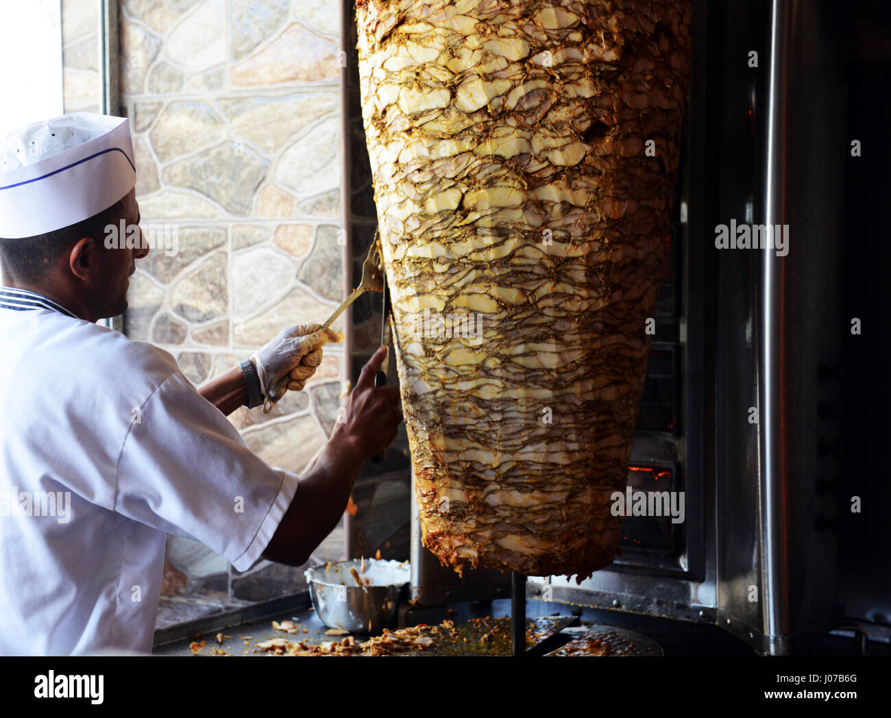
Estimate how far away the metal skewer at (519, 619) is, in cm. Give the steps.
Opposite edges: (518, 573), (517, 656)
True size ≈ 15.9 cm
Size in pixels = sqrt((518 - 517)^2 + (656 - 573)^2) = 83 px
Focal length ≈ 850 px
Distance = focal length * true size / size in pixels = 850 * 15.9 / 83 = 162.8 cm
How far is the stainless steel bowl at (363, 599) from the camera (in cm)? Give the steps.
Opposite edges: (304, 576), (410, 576)
True size ≈ 25.5 cm
Size in pixels = 410 - 304 = 106 px
Distance = focal length * true size / size in pixels = 850 * 25.5 / 106 = 204.5 cm
